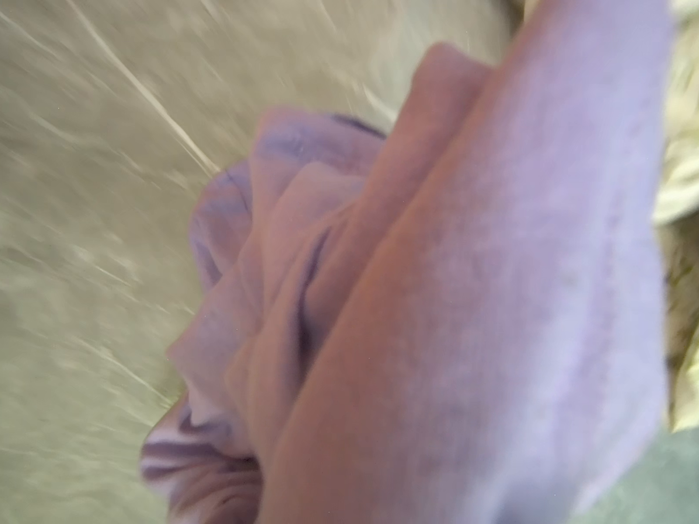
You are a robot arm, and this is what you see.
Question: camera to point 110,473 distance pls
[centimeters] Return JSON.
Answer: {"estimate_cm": 18.3}

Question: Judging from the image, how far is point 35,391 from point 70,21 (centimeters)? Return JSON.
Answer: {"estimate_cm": 22.1}

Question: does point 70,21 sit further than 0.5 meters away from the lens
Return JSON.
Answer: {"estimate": false}

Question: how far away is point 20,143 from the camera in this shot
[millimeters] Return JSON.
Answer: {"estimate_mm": 182}

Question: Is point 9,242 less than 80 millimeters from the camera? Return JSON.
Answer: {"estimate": false}

